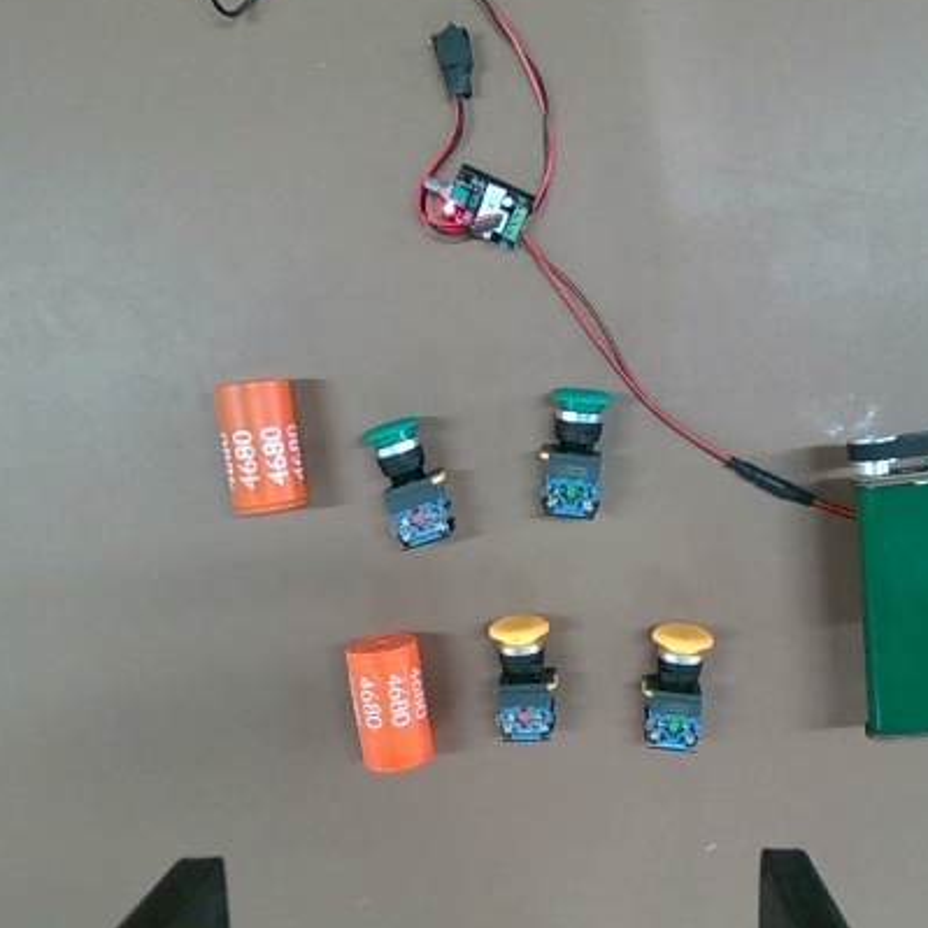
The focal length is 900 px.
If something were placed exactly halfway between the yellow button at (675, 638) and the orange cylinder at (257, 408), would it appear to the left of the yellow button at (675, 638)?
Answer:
Yes.
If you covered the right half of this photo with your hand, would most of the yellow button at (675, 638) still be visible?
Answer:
No.
